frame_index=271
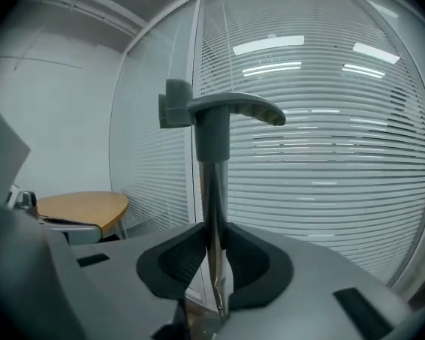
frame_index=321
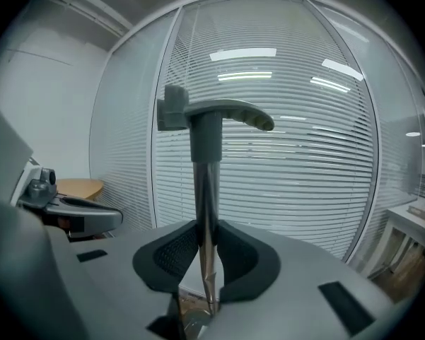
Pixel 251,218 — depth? Depth: 365 mm.
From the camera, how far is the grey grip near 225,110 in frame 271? The camera is 67 mm from the grey grip near 225,110 in frame 271.
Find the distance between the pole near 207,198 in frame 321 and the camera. 82 mm or so.
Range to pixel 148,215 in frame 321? About 516 mm from the camera.
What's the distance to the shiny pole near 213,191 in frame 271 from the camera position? Depth: 80 mm.
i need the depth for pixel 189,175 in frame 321 416 mm from the camera.
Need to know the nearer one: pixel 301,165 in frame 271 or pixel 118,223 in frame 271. Pretty sure it's pixel 301,165 in frame 271.
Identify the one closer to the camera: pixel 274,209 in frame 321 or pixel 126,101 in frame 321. Pixel 274,209 in frame 321, I think.
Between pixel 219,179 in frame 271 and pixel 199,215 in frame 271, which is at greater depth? Farther: pixel 199,215 in frame 271
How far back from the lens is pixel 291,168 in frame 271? Somewhere near 277 mm.
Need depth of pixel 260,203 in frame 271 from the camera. Around 326 mm.
